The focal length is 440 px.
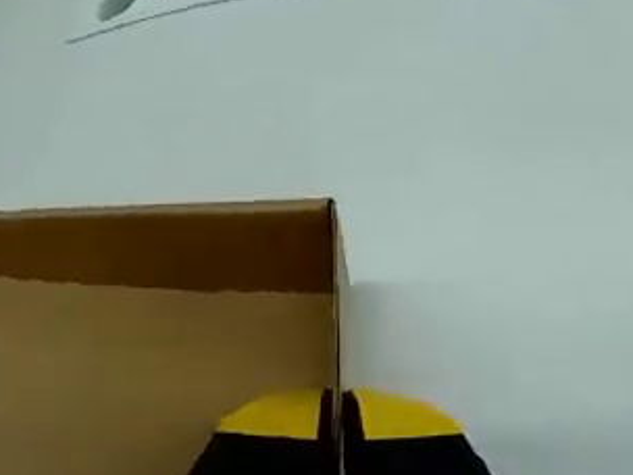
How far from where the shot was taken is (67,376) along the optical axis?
0.495ft

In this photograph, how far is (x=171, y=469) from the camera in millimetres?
128

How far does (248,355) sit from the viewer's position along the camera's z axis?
0.14 m

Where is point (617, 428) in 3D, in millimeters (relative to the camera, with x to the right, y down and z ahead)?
(126, 85, 142)

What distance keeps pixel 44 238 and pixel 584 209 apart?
227 millimetres

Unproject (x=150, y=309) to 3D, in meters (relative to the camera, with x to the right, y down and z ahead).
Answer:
(-0.063, 0.028, 0.158)

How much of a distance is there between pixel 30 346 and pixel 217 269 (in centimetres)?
10.1

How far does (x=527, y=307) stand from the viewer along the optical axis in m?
0.17

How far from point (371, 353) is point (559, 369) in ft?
0.26

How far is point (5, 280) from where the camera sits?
178 mm

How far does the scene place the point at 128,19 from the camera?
27.1cm

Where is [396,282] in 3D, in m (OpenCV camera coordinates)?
(0.033, 0.019, 0.181)

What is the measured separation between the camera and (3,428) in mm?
143

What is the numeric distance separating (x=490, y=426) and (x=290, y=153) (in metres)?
0.15

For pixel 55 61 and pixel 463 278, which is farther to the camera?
pixel 55 61

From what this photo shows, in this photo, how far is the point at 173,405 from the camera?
14.0 centimetres

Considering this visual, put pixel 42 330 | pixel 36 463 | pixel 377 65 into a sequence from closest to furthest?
pixel 36 463 → pixel 42 330 → pixel 377 65

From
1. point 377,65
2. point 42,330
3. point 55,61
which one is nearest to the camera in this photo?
point 42,330

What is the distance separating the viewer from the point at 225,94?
0.748ft

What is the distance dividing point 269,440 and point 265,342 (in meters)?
0.06

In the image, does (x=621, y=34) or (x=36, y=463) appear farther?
(x=621, y=34)
